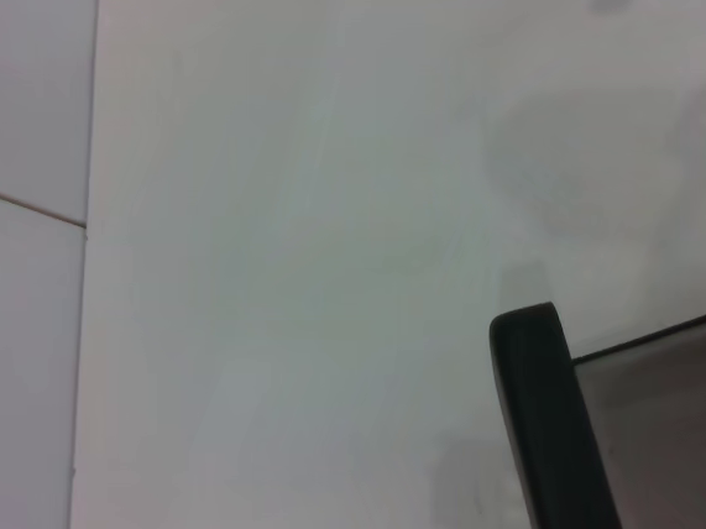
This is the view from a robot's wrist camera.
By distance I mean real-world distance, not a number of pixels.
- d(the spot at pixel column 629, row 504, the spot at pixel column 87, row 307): 11.5 inches.
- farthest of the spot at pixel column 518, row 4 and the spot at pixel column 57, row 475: The spot at pixel column 57, row 475.
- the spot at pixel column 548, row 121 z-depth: 10.7 inches.
